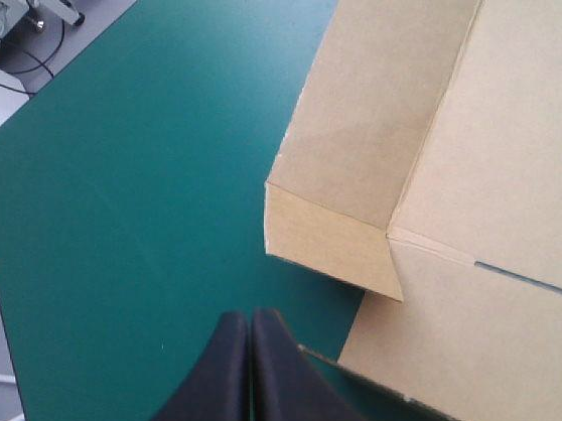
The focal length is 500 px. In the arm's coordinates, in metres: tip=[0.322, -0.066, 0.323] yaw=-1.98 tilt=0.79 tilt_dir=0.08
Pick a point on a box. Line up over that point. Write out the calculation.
Box: pixel (419, 181)
Where the gripper would land: (409, 363)
Error right in the picture ~ 0.024 m
Error up in the picture ~ 0.126 m
Picture right, in the arm's axes = (cos(yaw), sin(yaw)) = (cos(-1.98), sin(-1.98)) = (-0.398, -0.917)
Picture up, in the arm's axes = (-sin(yaw), cos(yaw)) = (0.917, -0.398)
Move = error right * picture right + error up * picture up = 0.024 * (-0.398, -0.917) + 0.126 * (0.917, -0.398) = (0.106, -0.072) m
Target = tip + move = (0.322, -0.066) + (0.106, -0.072) = (0.428, -0.138) m
Length of the move = sqrt(0.106**2 + (-0.072)**2) = 0.128 m
Lined up before moving (within 0.02 m)? 0.128 >= 0.02, so no
